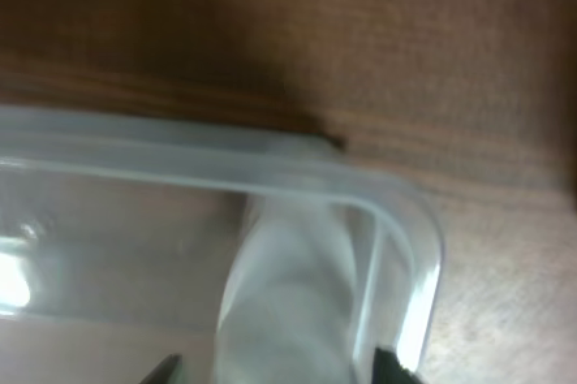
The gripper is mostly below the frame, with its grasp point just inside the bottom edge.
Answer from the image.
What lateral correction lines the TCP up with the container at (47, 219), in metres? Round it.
Left 0.11 metres.
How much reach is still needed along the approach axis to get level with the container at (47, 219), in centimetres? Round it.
12 centimetres.
